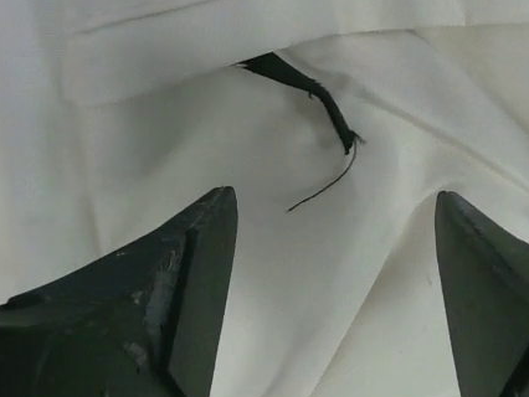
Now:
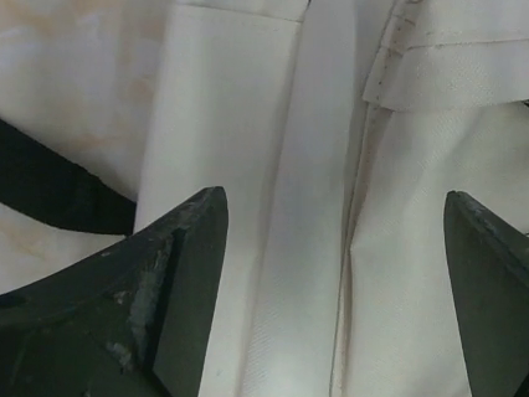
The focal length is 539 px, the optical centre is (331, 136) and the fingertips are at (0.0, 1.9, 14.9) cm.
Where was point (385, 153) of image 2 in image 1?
[89, 153]
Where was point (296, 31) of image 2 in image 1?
out of view
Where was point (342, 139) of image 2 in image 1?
[56, 145]
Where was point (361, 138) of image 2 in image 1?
[76, 140]
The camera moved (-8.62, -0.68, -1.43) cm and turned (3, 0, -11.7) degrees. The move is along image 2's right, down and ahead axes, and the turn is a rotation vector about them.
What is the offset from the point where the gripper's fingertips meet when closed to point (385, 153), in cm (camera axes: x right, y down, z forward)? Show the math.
In image 1: (89, 153)
Lens distortion: small
Without the rotation = (89, 153) rotated by (-3, 0, 11.7) degrees = (88, 132)
Parallax in x = 88 − 385 = -297 px
Pixels from centre = 88 − 331 = -243 px
Depth = (focal length × move right − pixels from centre × move ahead) / parallax = (539 × (-8.62) − (-243) × (-1.43)) / (-297) = (-4646.18 − 347.49) / (-297) = -4993.67 / (-297) = 16.8 cm
Right of the camera = (x − centre x) × depth / focal length = (385 − 331) × 16.8 / 539 = 1.7 cm
Down from the camera = (y − centre y) × depth / focal length = (153 − 136) × 16.8 / 539 = 0.5 cm
Offset = (right, down, depth) − fingertips = (1.7, 0.5, 16.8) − (0.0, 1.9, 14.9) = (1.7, -1.4, 1.9) cm
Between the fingers? no
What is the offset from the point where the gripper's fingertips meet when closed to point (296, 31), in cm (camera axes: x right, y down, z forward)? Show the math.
In image 1: out of view, so can't triangulate
Depth ≈ 16.3 cm
Right of the camera = (x − centre x) × depth / focal length = (296 − 331) × 16.3 / 539 = -1.1 cm
Down from the camera = (y − centre y) × depth / focal length = (31 − 136) × 16.3 / 539 = -3.2 cm
Offset = (right, down, depth) − fingertips = (-1.1, -3.2, 16.3) − (0.0, 1.9, 14.9) = (-1.1, -5.1, 1.4) cm
Between the fingers? no
